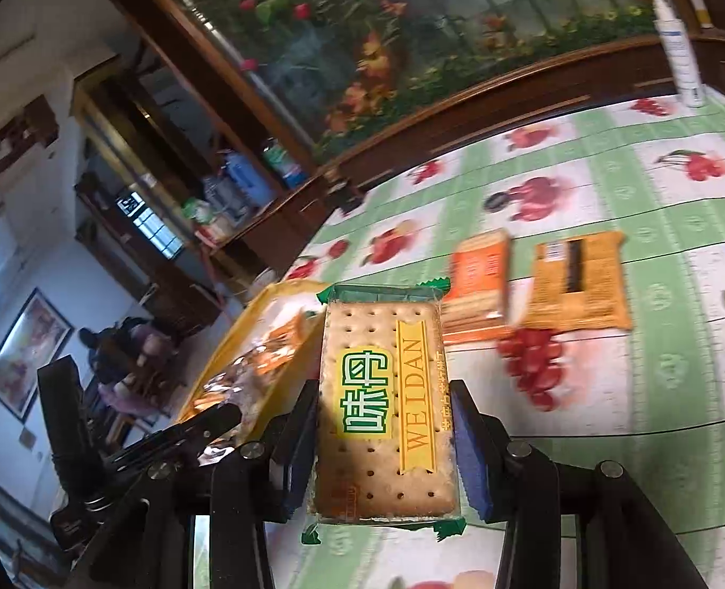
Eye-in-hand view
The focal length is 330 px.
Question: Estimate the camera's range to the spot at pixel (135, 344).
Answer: 264.5 centimeters

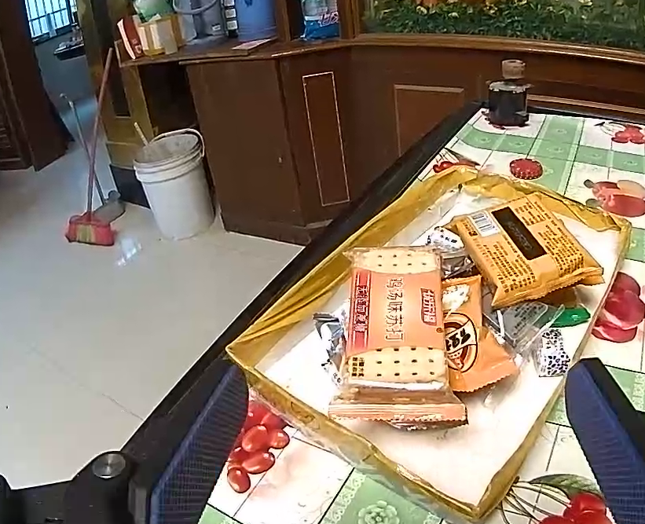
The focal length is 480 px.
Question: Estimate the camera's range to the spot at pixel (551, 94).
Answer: 119.5 centimeters

